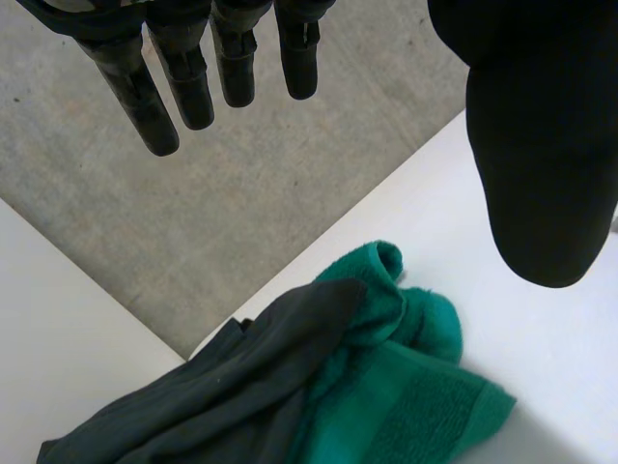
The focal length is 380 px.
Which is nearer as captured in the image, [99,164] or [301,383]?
[301,383]

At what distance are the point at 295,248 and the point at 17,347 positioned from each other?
1.355ft

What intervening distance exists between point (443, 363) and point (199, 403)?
162 millimetres

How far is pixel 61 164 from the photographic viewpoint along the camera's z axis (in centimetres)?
58.4

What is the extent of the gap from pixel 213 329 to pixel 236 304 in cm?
6.1

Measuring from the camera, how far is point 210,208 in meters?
0.64

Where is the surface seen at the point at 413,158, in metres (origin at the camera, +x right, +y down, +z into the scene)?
(0.182, -0.136, 0.665)

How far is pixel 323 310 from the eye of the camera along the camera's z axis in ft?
0.84

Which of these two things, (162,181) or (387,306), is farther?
(162,181)

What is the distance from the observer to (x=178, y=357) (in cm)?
65.6

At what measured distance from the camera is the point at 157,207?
2.046 ft

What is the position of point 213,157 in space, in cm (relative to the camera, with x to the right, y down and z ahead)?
(-15.8, -12.9, 62.4)

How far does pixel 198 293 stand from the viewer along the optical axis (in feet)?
2.19

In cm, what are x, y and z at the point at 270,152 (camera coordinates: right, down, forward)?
(-6.6, -14.0, 64.0)

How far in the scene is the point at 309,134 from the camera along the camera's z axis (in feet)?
2.12

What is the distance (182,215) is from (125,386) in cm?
27.1

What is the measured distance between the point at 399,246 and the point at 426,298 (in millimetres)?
153

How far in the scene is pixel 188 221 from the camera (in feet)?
2.09

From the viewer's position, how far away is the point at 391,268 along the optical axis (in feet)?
1.20

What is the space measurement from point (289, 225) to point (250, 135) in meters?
0.17
